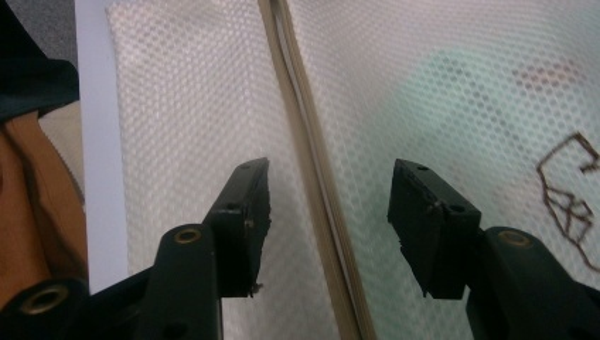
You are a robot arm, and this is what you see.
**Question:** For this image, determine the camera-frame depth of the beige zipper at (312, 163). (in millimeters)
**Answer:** roughly 126mm

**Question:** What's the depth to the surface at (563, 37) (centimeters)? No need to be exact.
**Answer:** roughly 15cm

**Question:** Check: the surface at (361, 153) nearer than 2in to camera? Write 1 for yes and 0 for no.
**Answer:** 0

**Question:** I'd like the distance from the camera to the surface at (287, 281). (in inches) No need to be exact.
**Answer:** roughly 4in

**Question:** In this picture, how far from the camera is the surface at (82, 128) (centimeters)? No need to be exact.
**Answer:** roughly 14cm

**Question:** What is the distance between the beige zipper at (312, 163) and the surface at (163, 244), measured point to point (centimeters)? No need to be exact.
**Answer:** roughly 7cm

